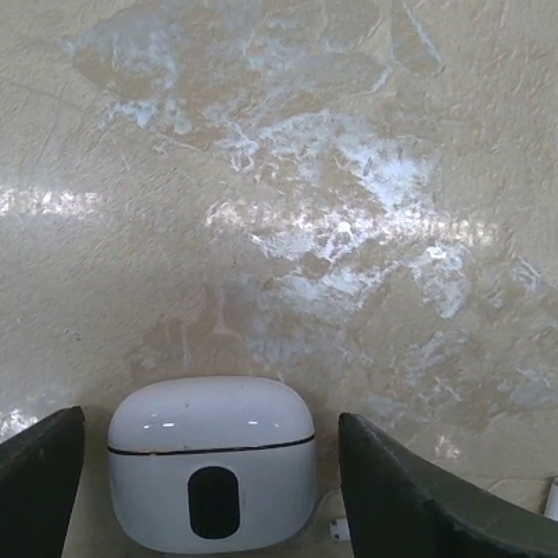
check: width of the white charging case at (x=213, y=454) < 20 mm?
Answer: no
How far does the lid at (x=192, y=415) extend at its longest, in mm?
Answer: 48 mm
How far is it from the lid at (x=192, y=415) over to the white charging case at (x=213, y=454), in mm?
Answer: 10 mm
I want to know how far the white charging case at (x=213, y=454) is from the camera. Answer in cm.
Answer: 12.9 cm
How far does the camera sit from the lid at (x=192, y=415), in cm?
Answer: 13.0 cm
